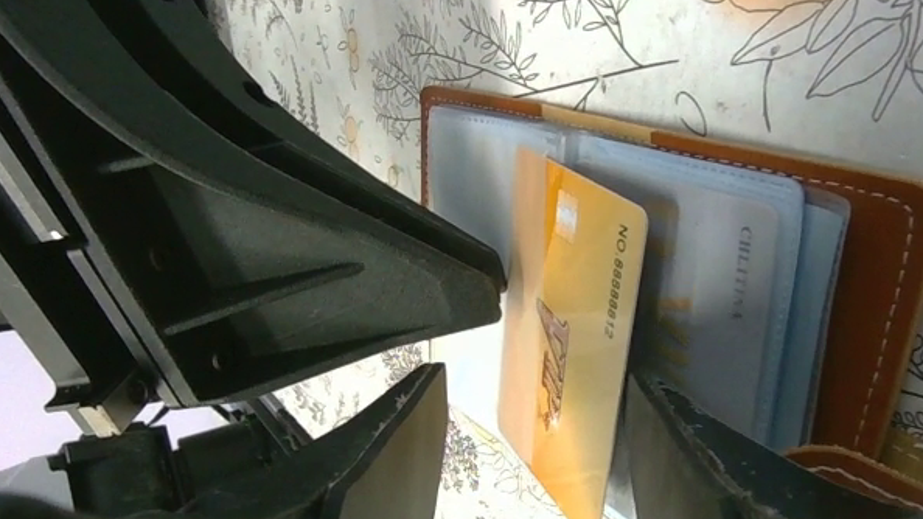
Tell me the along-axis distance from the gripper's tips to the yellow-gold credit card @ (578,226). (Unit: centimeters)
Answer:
About 2.5 centimeters
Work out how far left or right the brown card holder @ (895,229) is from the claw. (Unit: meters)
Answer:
Right: 0.057 meters
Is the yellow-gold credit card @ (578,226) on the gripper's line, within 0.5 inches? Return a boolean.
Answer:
False
